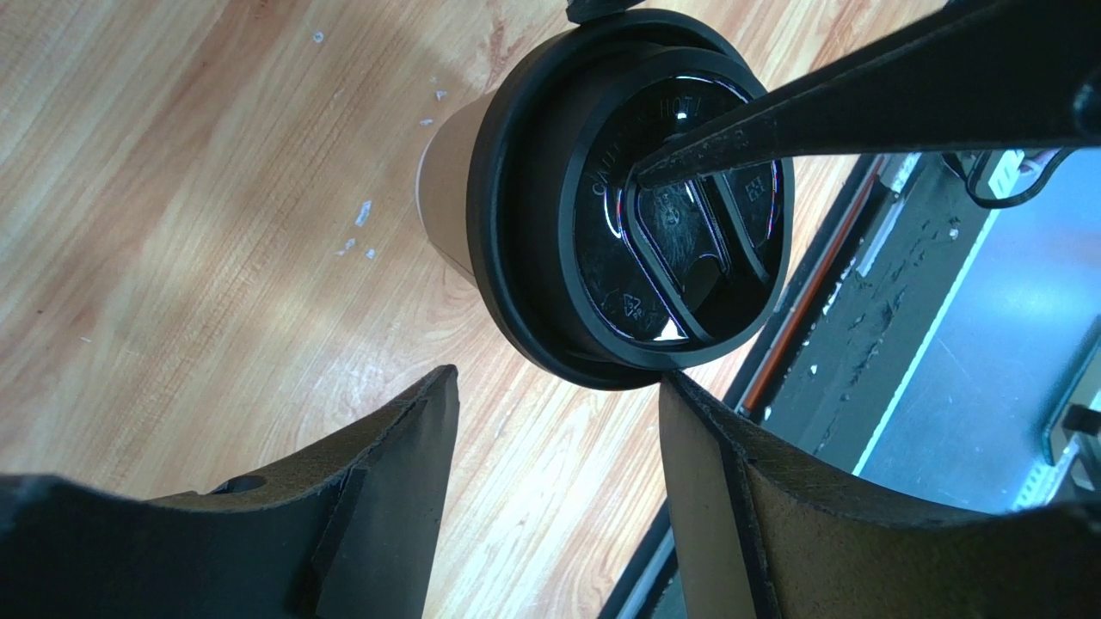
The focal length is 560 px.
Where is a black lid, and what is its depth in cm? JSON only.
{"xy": [629, 276], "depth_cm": 12.4}
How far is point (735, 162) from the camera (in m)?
0.094
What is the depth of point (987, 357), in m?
0.465
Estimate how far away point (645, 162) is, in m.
0.115
